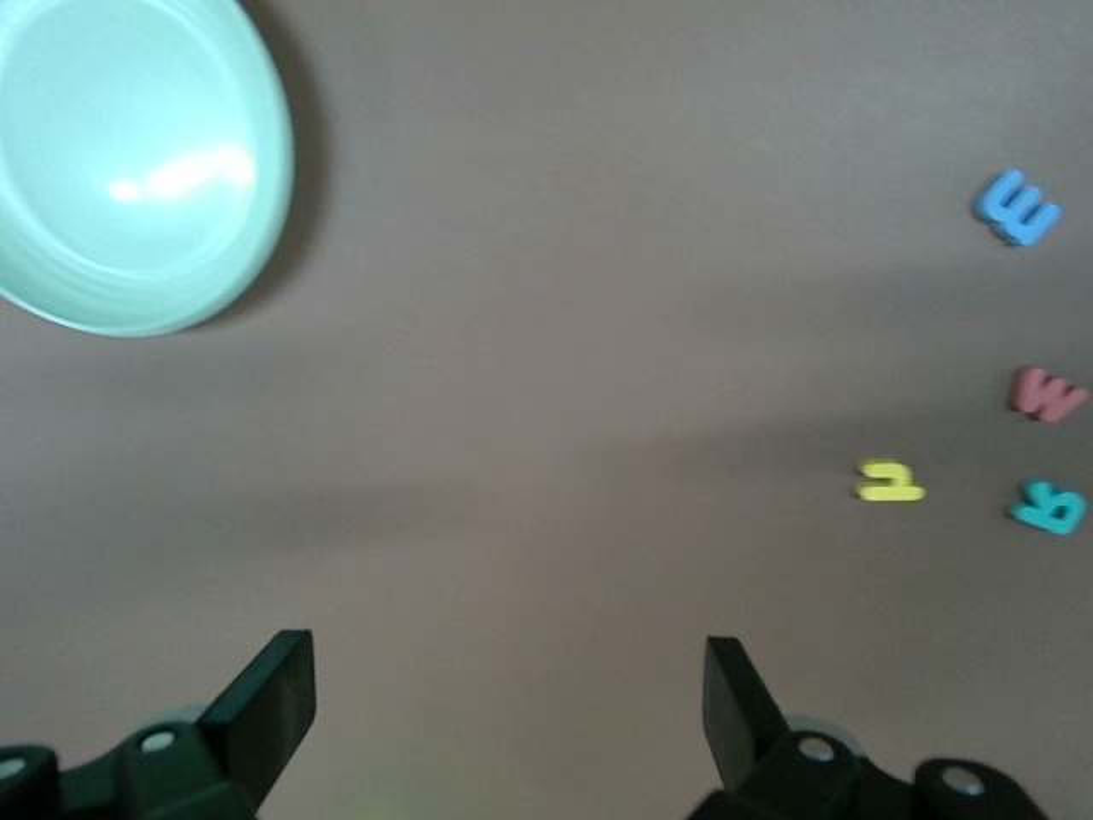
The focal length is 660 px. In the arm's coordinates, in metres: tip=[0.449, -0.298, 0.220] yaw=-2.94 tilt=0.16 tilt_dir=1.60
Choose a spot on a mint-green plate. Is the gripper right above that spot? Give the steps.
Mint-green plate: at (146, 135)
Where the gripper would land: (544, 426)
Gap right in the image ≈ -0.204 m
Gap up in the image ≈ 0.164 m
Image right, in the arm's axes = (cos(yaw), sin(yaw)) = (cos(-2.94), sin(-2.94)) = (-0.980, -0.200)
Image up, in the arm's axes = (-sin(yaw), cos(yaw)) = (0.200, -0.980)
Move = gap right * image right + gap up * image up = -0.204 * (-0.980, -0.200) + 0.164 * (0.200, -0.980) = (0.233, -0.120) m
New position = tip + move = (0.449, -0.298) + (0.233, -0.120) = (0.682, -0.418) m
Length of the move = sqrt(0.233^2 + (-0.120)^2) = 0.262 m
Lined up (within 0.02 m)? 0.262 >= 0.02, so no
